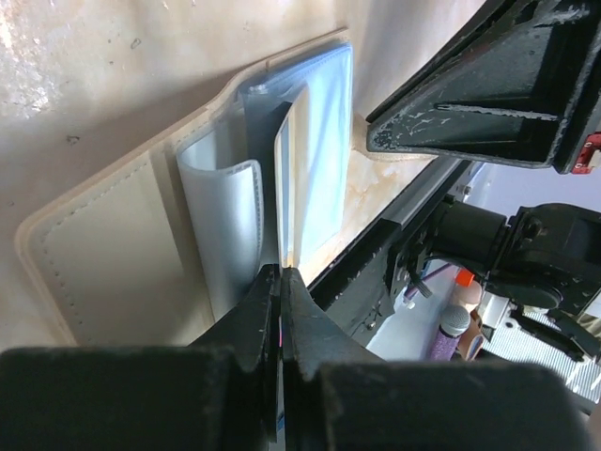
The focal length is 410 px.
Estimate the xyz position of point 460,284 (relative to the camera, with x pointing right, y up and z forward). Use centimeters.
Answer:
(29.5, -10.9, 76.5)

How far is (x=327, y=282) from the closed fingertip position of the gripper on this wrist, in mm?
147

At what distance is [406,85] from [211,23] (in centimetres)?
10.7

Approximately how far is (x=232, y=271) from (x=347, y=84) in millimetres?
101

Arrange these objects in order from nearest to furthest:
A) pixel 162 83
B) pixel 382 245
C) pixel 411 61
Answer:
pixel 162 83 → pixel 411 61 → pixel 382 245

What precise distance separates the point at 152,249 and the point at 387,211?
25.4 centimetres

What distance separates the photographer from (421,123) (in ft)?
0.621

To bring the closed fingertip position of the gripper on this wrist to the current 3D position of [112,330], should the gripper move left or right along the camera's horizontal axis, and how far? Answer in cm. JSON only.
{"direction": "left", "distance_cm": 5.1}

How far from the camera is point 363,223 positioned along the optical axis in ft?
0.921

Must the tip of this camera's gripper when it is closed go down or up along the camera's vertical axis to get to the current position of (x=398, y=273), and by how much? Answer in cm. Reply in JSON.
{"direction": "down", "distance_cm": 2.4}

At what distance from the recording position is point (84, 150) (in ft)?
0.322

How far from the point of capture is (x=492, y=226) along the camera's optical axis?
38.4 cm

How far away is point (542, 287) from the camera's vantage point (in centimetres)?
33.7

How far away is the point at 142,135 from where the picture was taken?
0.111m

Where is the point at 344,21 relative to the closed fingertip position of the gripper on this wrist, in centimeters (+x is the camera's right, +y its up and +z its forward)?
(2.6, 10.6, 2.4)

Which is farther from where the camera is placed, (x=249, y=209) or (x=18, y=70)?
(x=249, y=209)

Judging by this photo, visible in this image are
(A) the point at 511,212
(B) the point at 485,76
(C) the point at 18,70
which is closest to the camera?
(C) the point at 18,70

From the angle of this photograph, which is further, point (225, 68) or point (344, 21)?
point (344, 21)

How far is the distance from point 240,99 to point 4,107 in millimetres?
70

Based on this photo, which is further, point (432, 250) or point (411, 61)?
point (432, 250)

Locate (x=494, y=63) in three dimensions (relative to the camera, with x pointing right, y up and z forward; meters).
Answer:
(0.079, 0.066, 0.168)

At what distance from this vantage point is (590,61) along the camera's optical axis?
6.06 inches

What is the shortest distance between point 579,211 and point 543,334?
1078 mm

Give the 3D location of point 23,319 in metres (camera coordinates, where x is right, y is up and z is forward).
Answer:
(-0.072, -0.024, 0.100)

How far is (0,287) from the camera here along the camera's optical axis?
0.304 feet

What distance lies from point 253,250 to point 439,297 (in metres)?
0.610

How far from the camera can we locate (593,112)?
160mm
